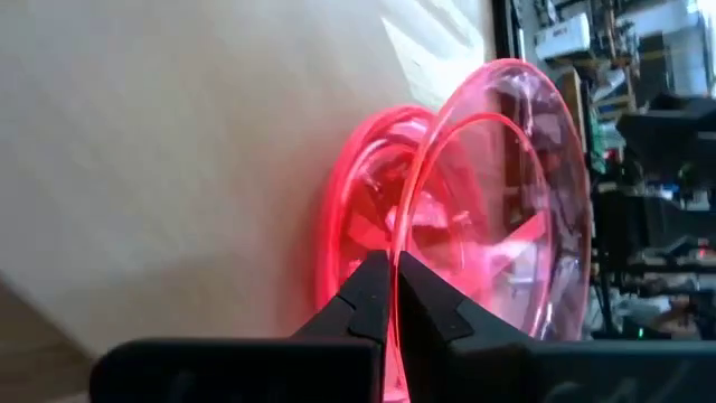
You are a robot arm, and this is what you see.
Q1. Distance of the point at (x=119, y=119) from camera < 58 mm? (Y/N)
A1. N

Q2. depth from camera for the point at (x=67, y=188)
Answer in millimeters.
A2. Approximately 88 mm

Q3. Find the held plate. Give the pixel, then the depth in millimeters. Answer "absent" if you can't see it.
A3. (x=509, y=191), 176 mm

